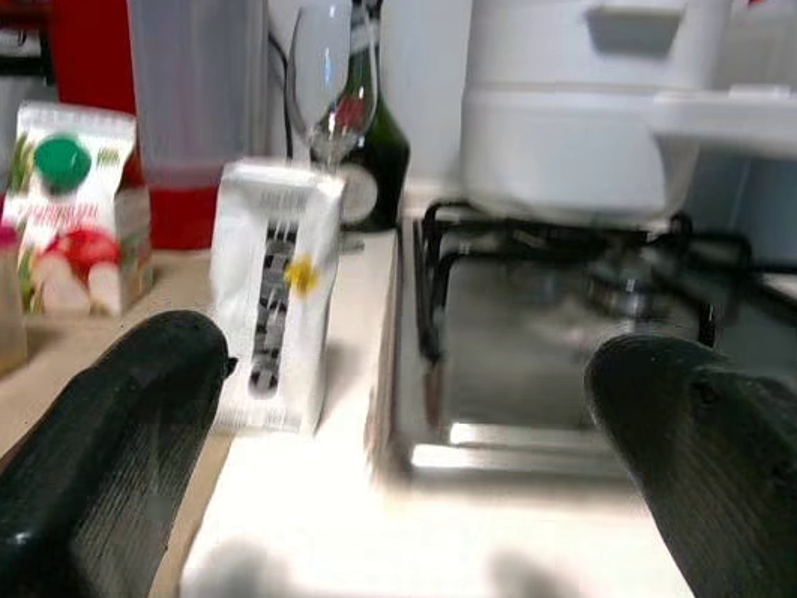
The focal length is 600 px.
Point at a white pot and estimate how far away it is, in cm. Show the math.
Pixel: (635, 26)
Edges: (472, 24), (724, 26)
Size in pixels = sqrt((724 - 472)^2 + (26 - 24)^2) = 252 px
Physical size: about 16.5 cm
Distance = focal length * physical size / size in pixels = 600 * 16.5 / 252 = 39.3 cm
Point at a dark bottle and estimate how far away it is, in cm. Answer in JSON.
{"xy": [374, 167], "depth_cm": 53.1}
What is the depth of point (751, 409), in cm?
6.8
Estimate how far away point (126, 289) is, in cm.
32.8
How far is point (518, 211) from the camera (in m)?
0.430
